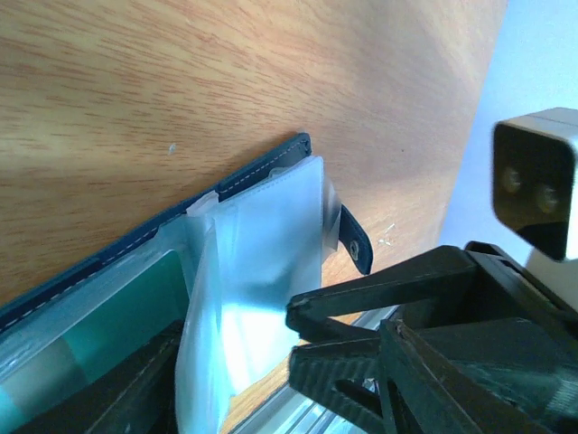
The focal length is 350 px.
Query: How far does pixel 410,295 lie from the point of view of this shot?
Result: 0.144 m
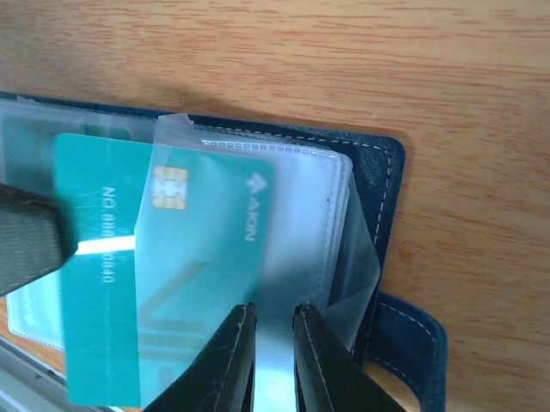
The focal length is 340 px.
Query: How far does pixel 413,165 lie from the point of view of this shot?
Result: 0.082 m
